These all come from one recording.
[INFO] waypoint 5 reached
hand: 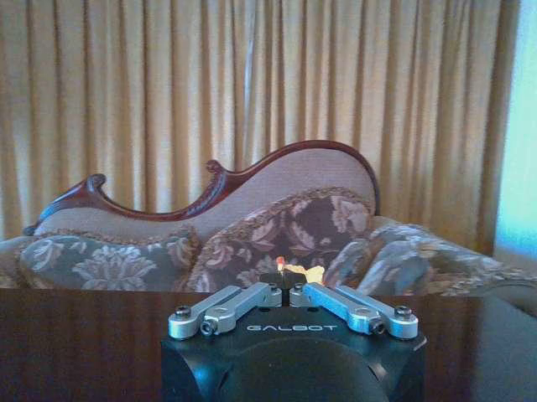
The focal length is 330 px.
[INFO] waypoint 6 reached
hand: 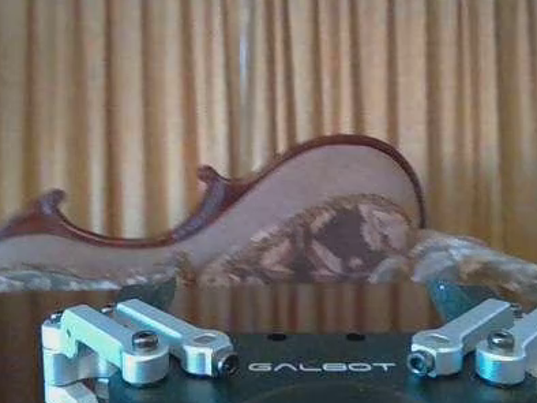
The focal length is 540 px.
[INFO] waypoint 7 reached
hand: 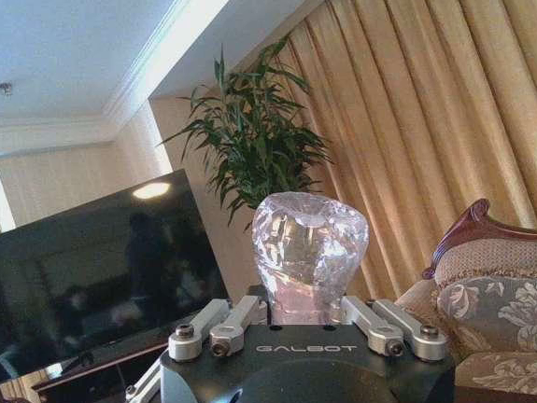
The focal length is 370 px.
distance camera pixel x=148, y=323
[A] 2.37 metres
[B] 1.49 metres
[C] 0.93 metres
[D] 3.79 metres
[A] 2.37 metres
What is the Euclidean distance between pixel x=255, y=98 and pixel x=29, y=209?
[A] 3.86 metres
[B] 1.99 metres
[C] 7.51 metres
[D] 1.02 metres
[B] 1.99 metres
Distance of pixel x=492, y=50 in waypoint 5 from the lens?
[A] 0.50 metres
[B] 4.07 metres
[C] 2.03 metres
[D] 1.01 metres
[C] 2.03 metres
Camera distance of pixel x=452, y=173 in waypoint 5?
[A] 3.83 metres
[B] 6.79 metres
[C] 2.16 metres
[C] 2.16 metres
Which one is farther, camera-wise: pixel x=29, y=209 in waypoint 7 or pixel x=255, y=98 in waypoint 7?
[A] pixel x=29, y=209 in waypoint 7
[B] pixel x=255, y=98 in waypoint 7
[A] pixel x=29, y=209 in waypoint 7
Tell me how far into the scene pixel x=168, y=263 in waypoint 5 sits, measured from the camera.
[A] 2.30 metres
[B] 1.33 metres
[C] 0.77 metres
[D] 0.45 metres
[B] 1.33 metres
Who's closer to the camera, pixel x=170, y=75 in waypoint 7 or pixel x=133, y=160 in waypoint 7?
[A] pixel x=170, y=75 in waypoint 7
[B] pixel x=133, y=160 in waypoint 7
[A] pixel x=170, y=75 in waypoint 7
